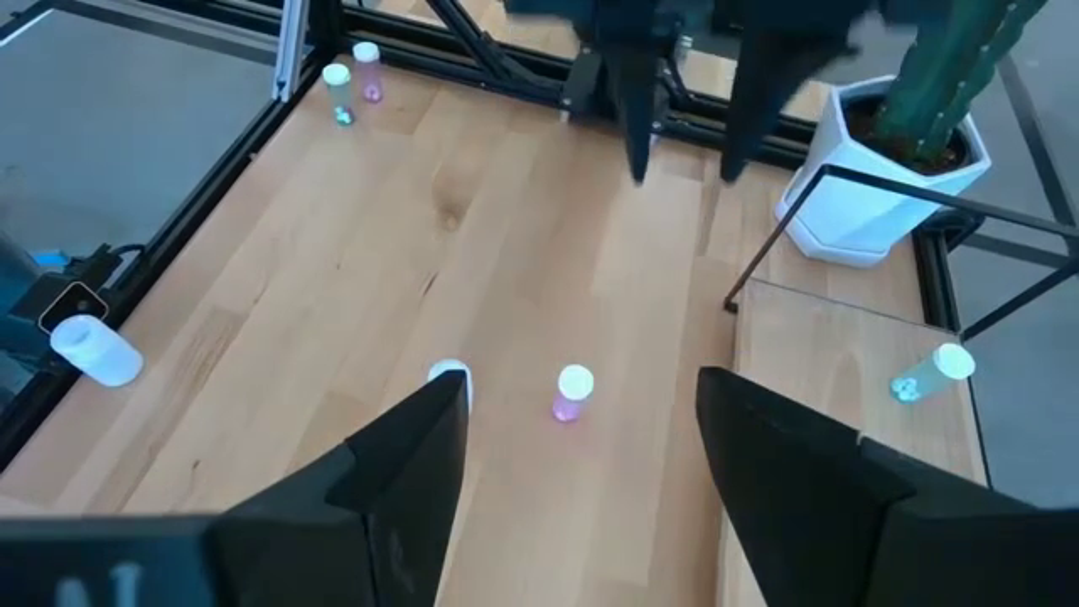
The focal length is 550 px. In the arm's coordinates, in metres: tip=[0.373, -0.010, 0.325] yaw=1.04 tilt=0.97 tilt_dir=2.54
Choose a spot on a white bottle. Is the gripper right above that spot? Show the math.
White bottle: at (85, 339)
Spot straight below the gripper: (506, 595)
Gap right in the picture ≈ -0.315 m
Gap up in the picture ≈ 0.151 m
Picture right, in the arm's axes = (cos(yaw), sin(yaw)) = (cos(1.04), sin(1.04)) = (0.506, 0.862)
Picture up, in the arm's axes = (-sin(yaw), cos(yaw)) = (-0.862, 0.506)
Move = gap right × picture right + gap up × picture up = -0.315 × (0.506, 0.862) + 0.151 × (-0.862, 0.506) = (-0.290, -0.195) m
Target = tip + move = (0.373, -0.010) + (-0.290, -0.195) = (0.083, -0.205) m
Distance to move = √((-0.290)² + (-0.195)²) = 0.349 m
Lined up (within 0.02 m)? 0.349 ≥ 0.02, so no
